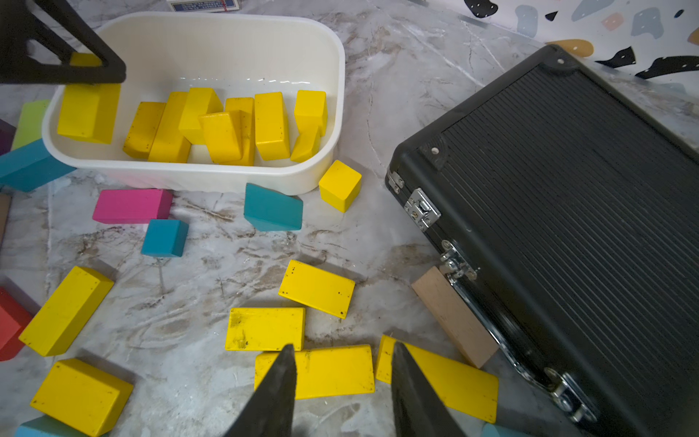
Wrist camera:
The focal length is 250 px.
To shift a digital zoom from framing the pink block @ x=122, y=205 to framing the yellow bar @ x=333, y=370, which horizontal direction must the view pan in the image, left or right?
right
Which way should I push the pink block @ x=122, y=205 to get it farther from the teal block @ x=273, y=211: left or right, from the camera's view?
left
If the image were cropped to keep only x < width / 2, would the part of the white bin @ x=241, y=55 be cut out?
no
